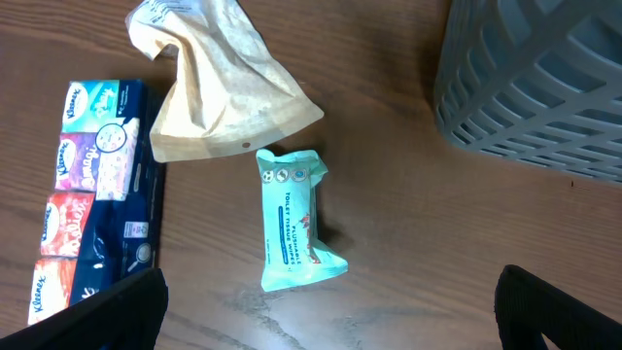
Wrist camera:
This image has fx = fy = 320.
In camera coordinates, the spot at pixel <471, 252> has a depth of 298 mm.
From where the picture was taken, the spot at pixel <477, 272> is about 295 mm away.
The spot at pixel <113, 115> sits 280 mm from the camera.
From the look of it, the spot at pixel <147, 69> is 346 mm from the camera.
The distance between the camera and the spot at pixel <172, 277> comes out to 310 mm.
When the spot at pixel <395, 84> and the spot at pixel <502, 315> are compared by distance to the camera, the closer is the spot at pixel <502, 315>.
